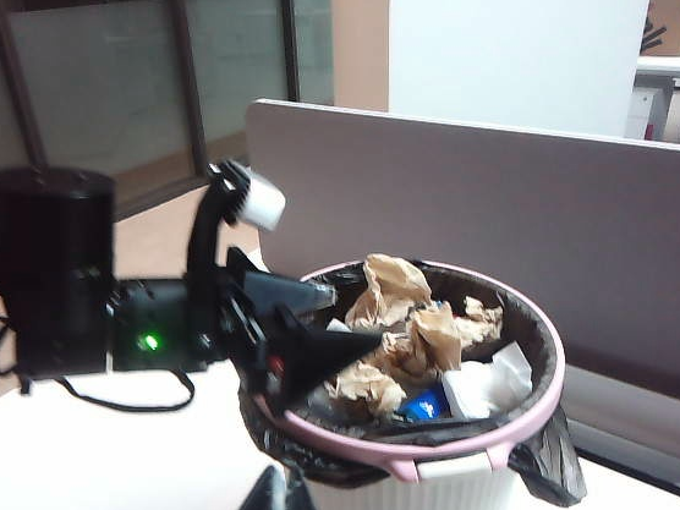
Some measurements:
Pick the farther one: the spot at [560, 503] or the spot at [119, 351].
spot at [560, 503]
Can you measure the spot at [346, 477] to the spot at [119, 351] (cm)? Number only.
16.1
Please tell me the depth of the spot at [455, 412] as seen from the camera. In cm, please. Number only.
38.8
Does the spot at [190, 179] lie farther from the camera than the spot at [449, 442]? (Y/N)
Y
